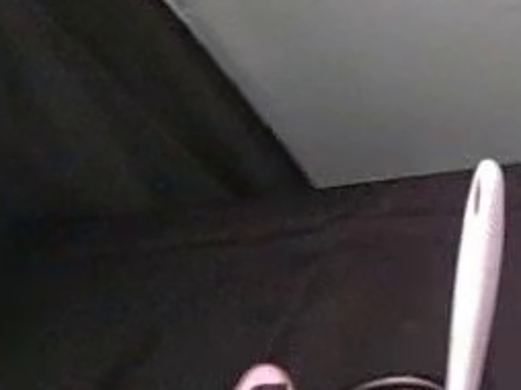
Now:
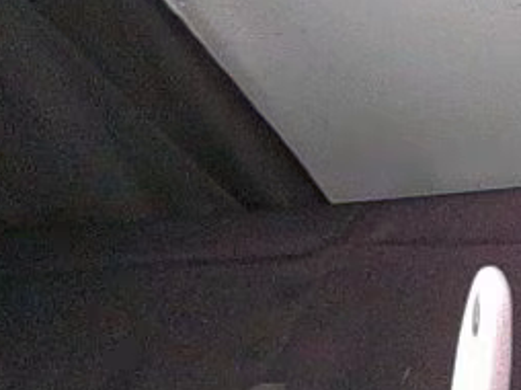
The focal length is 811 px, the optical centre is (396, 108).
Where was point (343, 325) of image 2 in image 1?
[349, 286]
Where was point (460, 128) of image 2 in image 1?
[450, 128]
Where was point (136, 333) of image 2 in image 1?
[153, 305]
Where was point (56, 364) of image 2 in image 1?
[77, 337]
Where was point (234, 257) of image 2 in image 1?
[245, 235]
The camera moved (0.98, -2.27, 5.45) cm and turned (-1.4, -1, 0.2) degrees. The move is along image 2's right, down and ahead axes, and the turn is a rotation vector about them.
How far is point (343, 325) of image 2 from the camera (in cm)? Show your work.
In image 1: (349, 286)
Lens distortion: small
Corrected for the turn = (349, 286) rotated by (1.4, 1, -0.2) degrees = (364, 265)
Shift in y = 265 − 325 = -60 px
Pixels from centre = 265 − 108 = 157 px
Depth = (focal length × move down − pixels from centre × move ahead) / shift = (811 × (-2.27) − 157 × 5.45) / (-60) = (-1840.97 − 855.65) / (-60) = -2696.62 / (-60) = 44.9 cm
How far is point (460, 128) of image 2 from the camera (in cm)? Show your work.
In image 1: (450, 128)
Lens distortion: small
Corrected for the turn = (450, 128) rotated by (1.4, 1, -0.2) degrees = (464, 108)
Shift in y = 108 − 128 = -20 px
Pixels from centre = 108 − 108 = 0 px
Depth = (focal length × move down − pixels from centre × move ahead) / shift = (811 × (-2.27) − 0 × 5.45) / (-20) = (-1840.97 − 0) / (-20) = -1840.97 / (-20) = 92.0 cm
